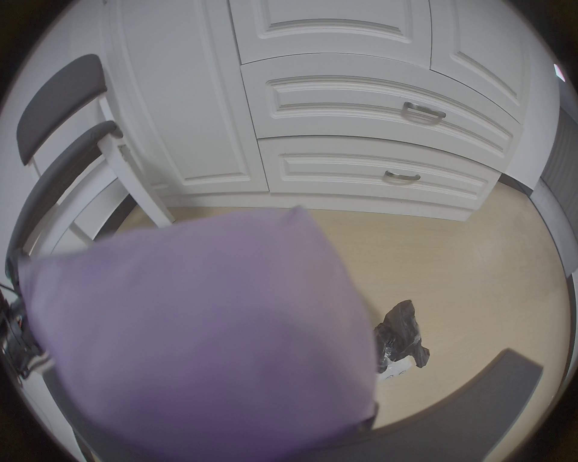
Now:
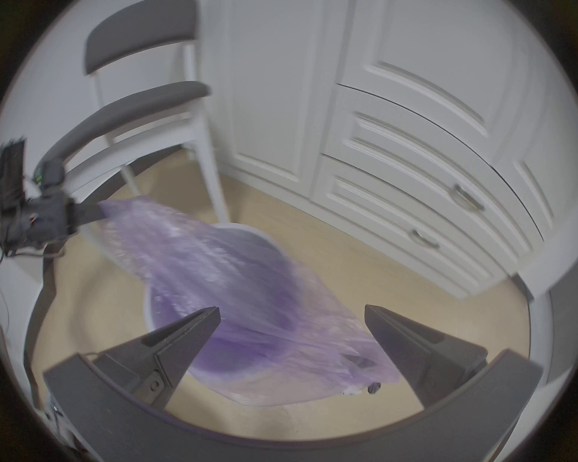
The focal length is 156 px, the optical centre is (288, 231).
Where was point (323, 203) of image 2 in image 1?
[284, 189]
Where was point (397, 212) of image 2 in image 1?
[361, 161]
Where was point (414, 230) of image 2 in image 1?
[386, 172]
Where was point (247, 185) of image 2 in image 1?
[208, 207]
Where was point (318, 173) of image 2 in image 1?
[265, 160]
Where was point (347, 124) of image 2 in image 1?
[267, 97]
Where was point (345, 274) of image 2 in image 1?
[339, 249]
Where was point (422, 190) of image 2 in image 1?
[374, 126]
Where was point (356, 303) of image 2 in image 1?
[363, 272]
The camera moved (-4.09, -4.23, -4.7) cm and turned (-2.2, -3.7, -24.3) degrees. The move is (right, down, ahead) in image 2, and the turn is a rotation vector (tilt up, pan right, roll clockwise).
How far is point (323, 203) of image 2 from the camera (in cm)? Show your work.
Same point in image 1: (284, 189)
Lens distortion: small
Without the rotation = (284, 189) rotated by (2.2, 3.7, 24.3) degrees = (313, 187)
Shift in y = 187 − 203 = -16 px
Pixels from centre = 187 − 231 = -44 px
Depth = (focal length × move down − pixels from centre × move ahead) ÷ shift = (156 × (-4.23) − (-44) × (-4.7)) ÷ (-16) = (-659.88 − 206.8) ÷ (-16) = -866.68 ÷ (-16) = 54.2 cm
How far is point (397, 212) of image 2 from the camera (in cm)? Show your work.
Same point in image 1: (361, 161)
Lens distortion: too large to triangulate
Depth by eye ≈ 39.7 cm
